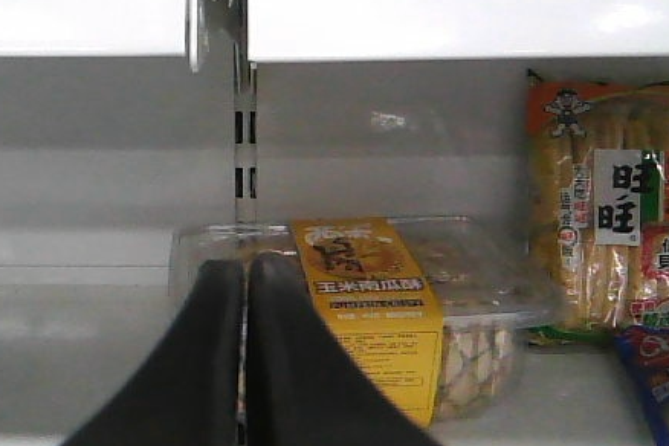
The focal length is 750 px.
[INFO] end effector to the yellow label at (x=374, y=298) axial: 11 inches
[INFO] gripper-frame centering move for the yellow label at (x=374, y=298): Right 3 inches, down 7 inches
